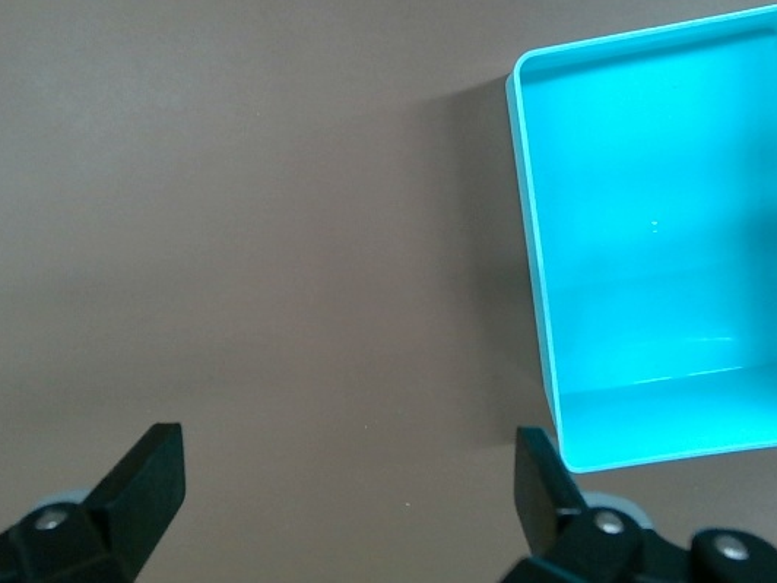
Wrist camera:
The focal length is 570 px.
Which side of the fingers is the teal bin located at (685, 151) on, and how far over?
Right 26.4 centimeters.
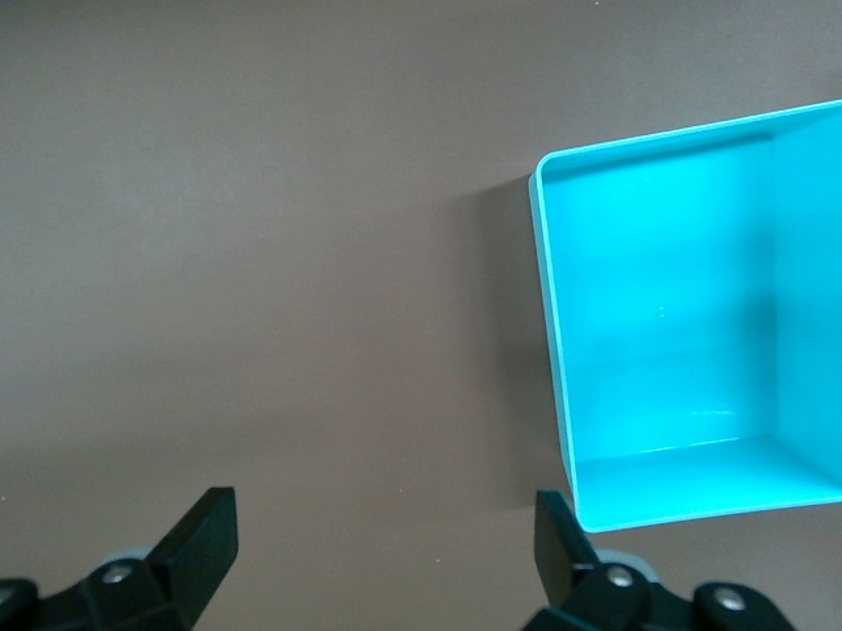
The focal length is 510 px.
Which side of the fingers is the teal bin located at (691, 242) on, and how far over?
Right 26.7 centimeters.
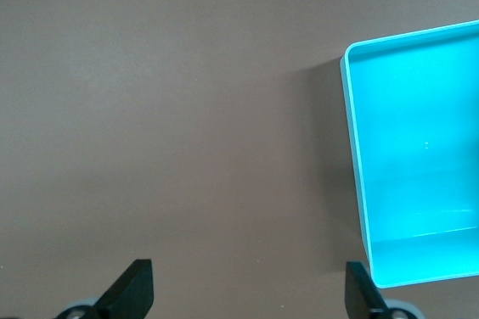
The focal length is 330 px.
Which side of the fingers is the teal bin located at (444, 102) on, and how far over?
Right 26.4 centimeters.
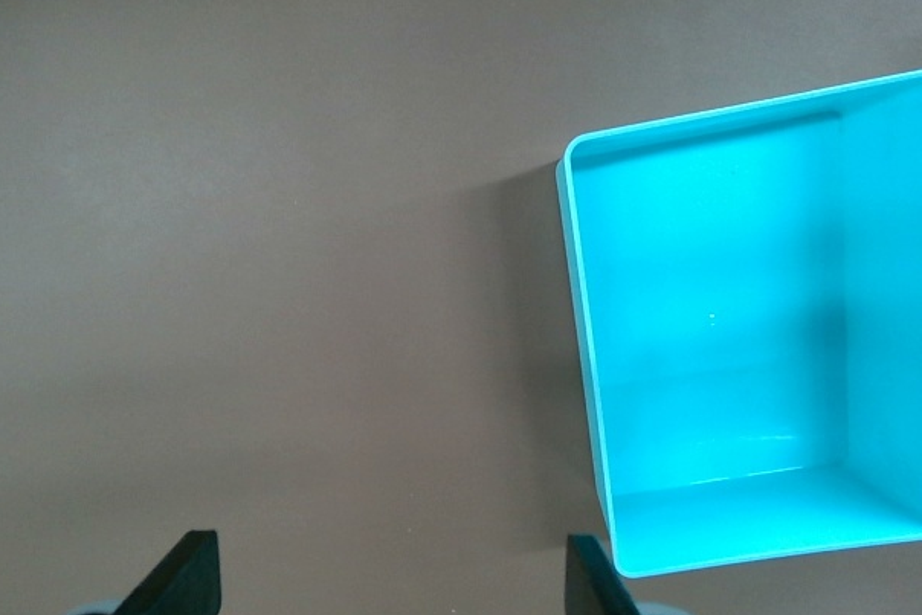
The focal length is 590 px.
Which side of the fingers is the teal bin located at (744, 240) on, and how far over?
Right 26.3 centimeters.
